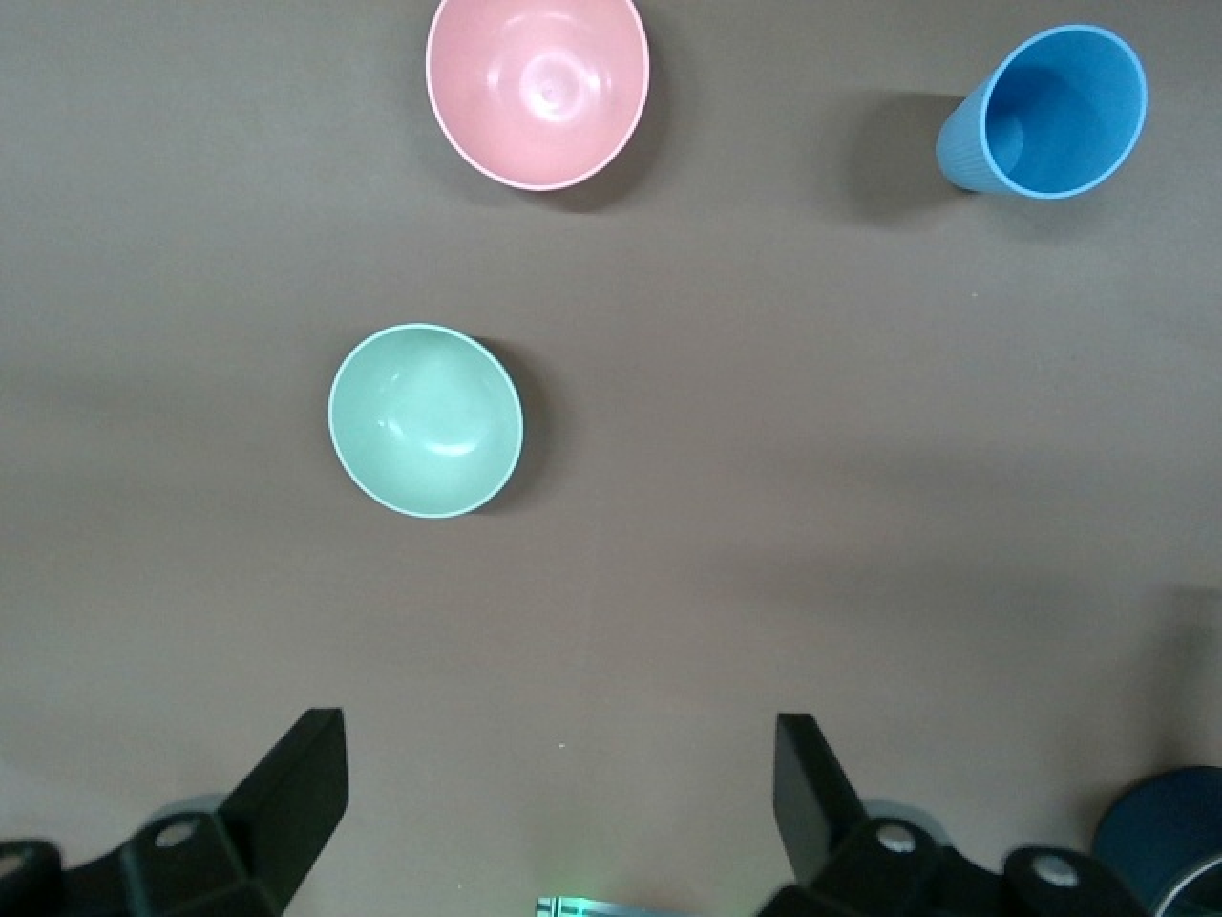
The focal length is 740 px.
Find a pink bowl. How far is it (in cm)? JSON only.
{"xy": [537, 81], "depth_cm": 48.1}
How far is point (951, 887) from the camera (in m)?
0.100
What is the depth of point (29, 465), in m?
0.591
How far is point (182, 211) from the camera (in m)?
0.530
